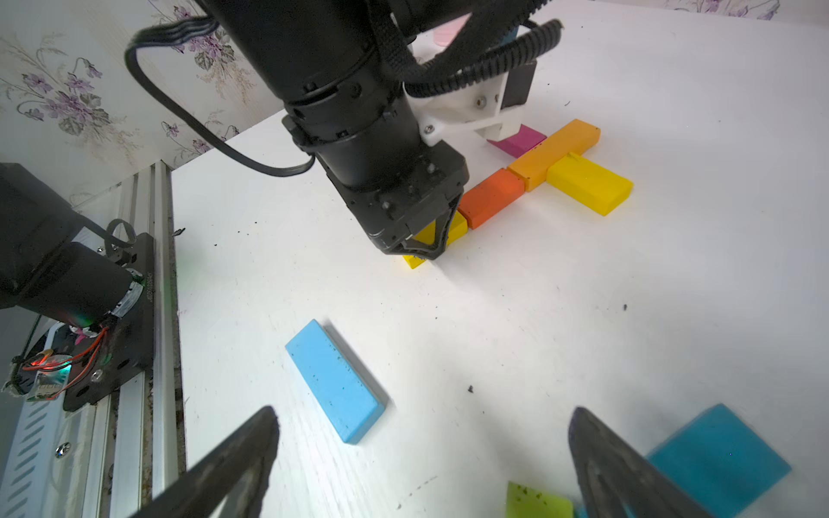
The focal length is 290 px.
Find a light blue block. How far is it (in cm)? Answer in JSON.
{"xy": [352, 409], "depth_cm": 18.4}
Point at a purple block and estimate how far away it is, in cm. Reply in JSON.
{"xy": [519, 148], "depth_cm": 29.1}
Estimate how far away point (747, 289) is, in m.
0.182
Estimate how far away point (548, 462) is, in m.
0.158
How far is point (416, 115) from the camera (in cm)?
15.9
